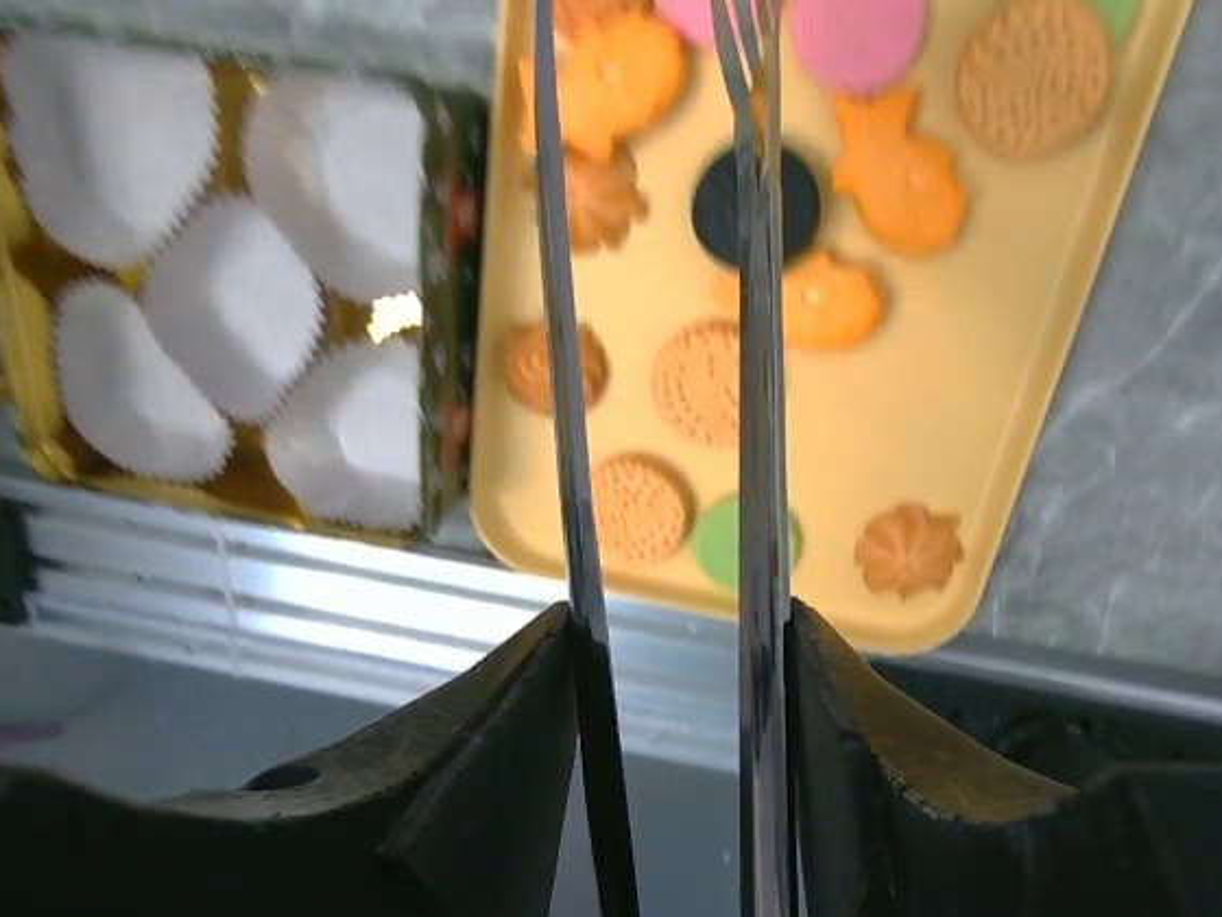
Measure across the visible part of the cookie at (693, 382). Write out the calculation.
True size: about 4.7 cm
Opposite edges: (693, 324), (693, 442)
Apparent size = 442 - 324 = 118 px
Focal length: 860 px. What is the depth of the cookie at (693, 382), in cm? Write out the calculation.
Distance from the camera = focal length * true size / apparent size = 860 * 4.7 / 118 = 34.3 cm
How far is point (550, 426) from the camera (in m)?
0.36
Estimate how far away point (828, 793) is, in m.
0.09
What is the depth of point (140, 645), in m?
0.44
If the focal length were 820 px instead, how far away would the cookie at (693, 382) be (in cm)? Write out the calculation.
Distance from the camera = focal length * true size / apparent size = 820 * 4.7 / 118 = 32.7 cm
